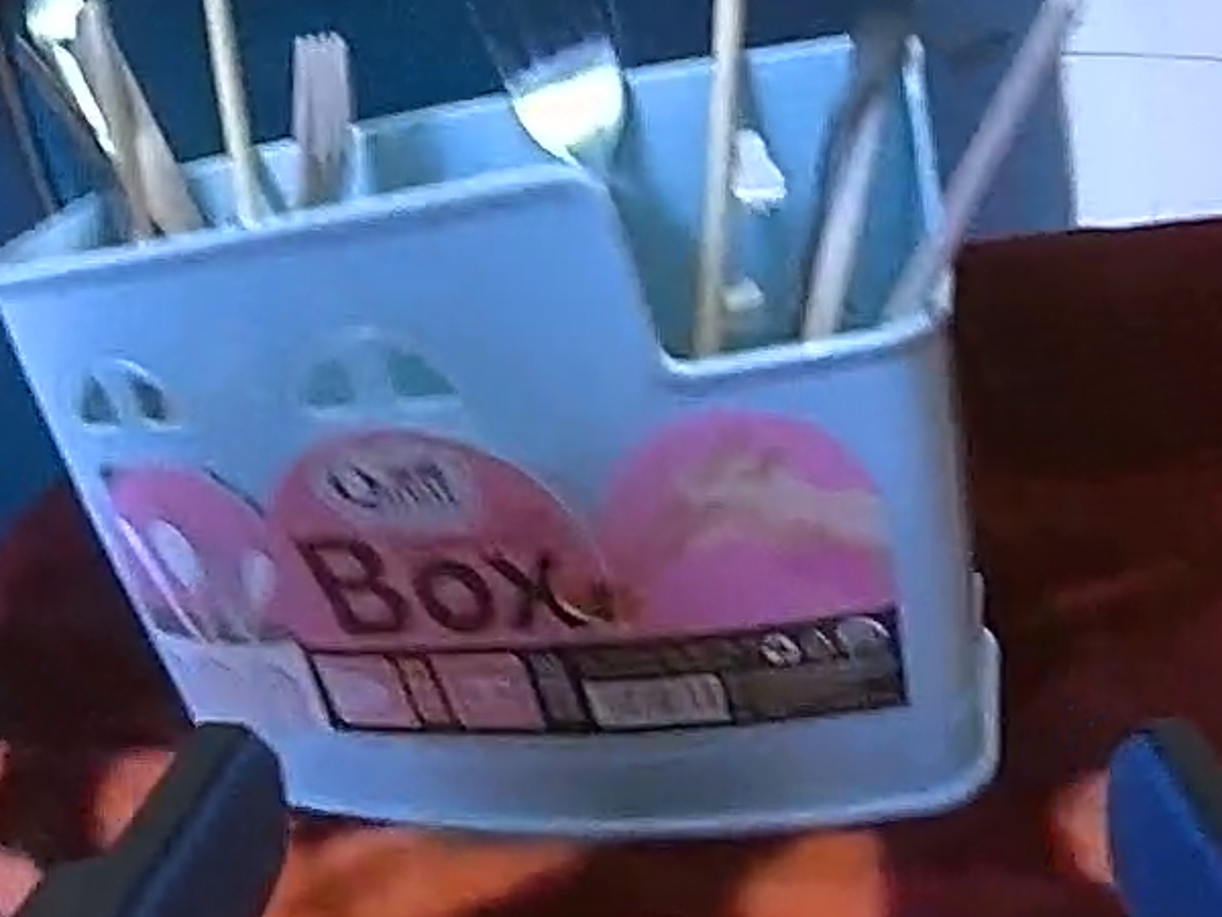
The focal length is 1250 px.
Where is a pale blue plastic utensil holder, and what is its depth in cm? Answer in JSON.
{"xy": [420, 514], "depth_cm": 22.3}
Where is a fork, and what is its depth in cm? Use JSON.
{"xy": [557, 62], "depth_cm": 24.2}
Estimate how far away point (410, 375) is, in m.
0.21
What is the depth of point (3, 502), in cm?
66.5
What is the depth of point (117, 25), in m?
0.67
